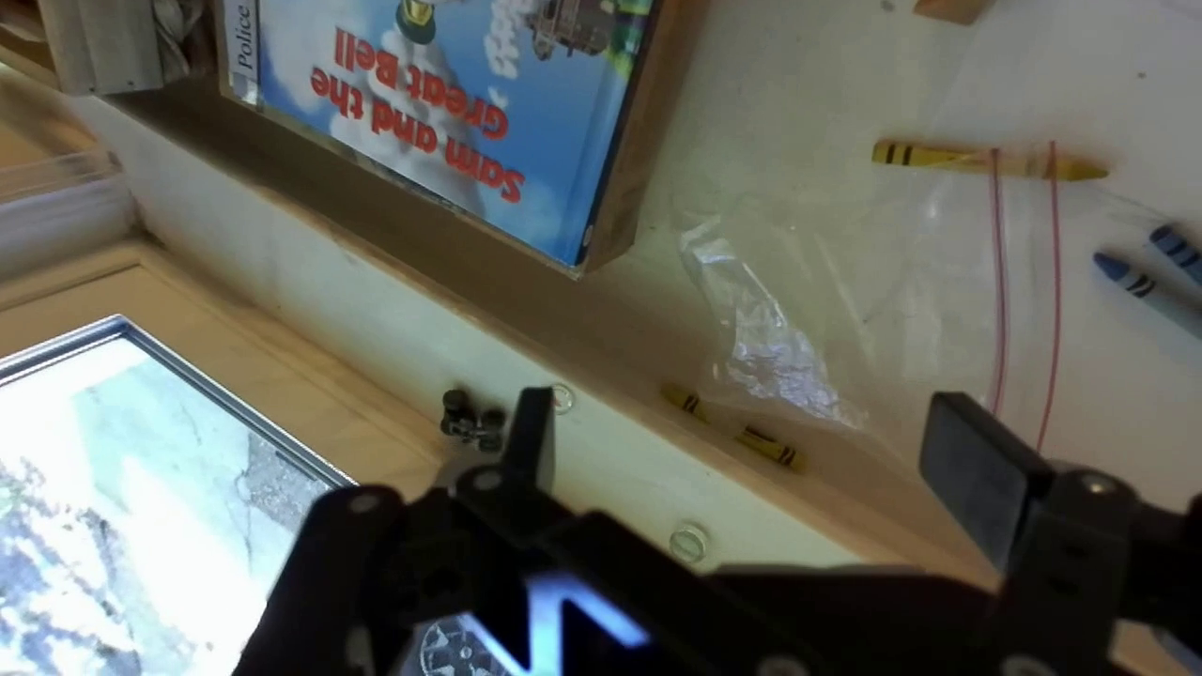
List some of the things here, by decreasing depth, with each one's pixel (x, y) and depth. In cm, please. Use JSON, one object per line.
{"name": "yellow crayon", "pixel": [782, 454], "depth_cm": 38.2}
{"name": "black plastic part", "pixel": [458, 420], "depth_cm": 37.3}
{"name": "clear plastic bag", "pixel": [848, 316], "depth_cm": 33.6}
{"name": "blue book", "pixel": [508, 114], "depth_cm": 30.4}
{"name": "yellow crayon", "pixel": [1040, 165], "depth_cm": 27.2}
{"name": "blue crayon", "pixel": [1146, 292], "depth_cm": 27.0}

